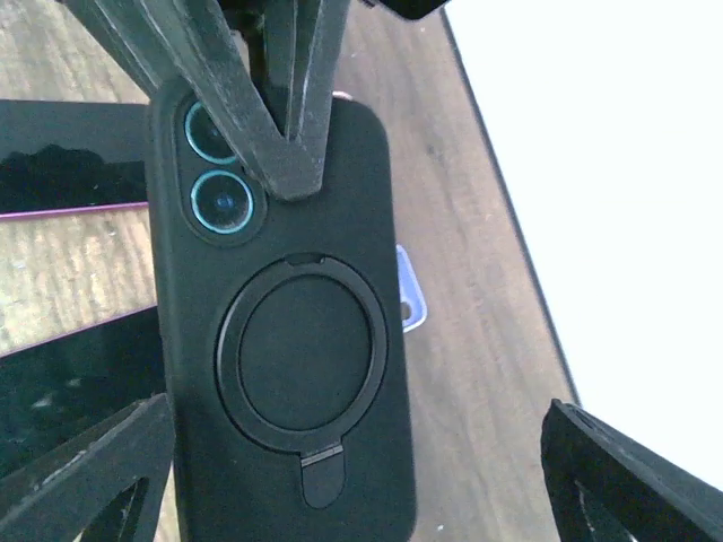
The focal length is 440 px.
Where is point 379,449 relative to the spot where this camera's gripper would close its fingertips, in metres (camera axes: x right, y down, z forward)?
(0.004, 0.019, 0.035)

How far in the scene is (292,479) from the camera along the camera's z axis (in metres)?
0.115

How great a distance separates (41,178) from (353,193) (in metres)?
0.224

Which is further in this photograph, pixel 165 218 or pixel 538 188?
pixel 538 188

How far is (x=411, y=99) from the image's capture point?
1.512 feet

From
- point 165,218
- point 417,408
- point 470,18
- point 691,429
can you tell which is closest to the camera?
point 165,218

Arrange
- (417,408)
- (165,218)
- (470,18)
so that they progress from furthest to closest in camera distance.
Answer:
(470,18) > (417,408) > (165,218)

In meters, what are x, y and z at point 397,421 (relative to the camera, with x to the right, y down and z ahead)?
(0.012, 0.046, 0.135)

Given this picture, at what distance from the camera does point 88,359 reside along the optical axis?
24.8 cm

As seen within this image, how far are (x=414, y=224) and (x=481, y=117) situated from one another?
0.672ft

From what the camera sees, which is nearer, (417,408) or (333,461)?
(333,461)

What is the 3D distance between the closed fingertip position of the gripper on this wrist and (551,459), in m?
0.038

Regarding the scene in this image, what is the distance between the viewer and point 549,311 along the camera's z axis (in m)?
0.532

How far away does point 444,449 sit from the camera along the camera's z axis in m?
0.379

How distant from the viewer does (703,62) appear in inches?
14.70

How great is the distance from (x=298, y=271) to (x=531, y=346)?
16.50 inches

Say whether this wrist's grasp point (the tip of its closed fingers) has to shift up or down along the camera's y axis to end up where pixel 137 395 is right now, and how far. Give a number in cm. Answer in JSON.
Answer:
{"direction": "down", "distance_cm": 3.9}

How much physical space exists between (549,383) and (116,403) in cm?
41.7

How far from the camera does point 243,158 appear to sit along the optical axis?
0.357 ft

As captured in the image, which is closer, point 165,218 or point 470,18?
point 165,218

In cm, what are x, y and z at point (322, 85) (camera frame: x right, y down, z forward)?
(-1.0, -4.9, 11.5)

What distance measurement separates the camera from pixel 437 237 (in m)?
0.434

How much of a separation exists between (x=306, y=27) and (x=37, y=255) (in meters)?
0.227

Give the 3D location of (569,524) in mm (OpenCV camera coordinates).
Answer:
(39, 47, 80)

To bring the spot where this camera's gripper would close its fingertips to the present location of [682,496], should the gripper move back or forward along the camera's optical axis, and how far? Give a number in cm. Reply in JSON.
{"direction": "back", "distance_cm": 3.8}

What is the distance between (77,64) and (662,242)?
512 mm

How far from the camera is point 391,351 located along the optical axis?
5.33 inches
